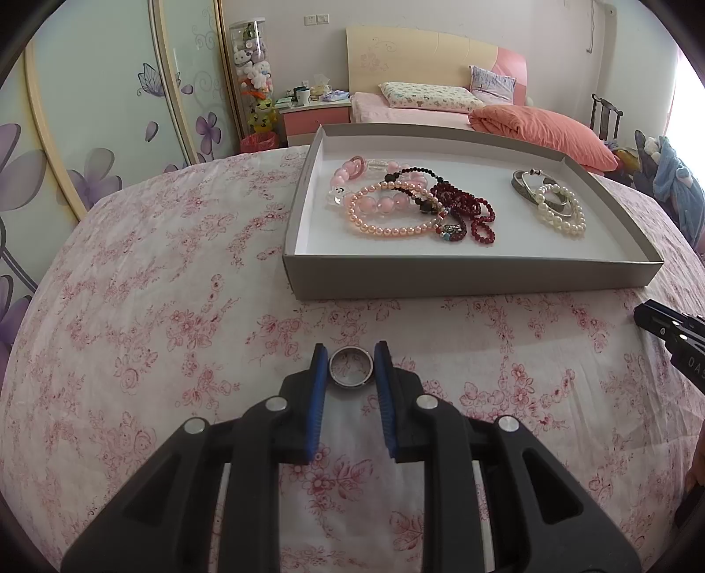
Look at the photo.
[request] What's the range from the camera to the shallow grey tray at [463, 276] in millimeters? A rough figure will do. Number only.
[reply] 133
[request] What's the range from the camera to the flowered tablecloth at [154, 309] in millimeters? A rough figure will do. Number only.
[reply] 151
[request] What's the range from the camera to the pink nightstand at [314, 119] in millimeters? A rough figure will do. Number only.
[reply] 1540
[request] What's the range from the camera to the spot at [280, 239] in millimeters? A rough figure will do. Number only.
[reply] 187
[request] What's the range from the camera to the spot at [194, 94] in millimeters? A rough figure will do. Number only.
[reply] 1053
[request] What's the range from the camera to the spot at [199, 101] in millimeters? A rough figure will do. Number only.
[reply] 1121
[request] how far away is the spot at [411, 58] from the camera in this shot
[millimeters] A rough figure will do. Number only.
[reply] 1409
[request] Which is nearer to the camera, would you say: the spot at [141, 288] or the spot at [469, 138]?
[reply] spot at [141, 288]
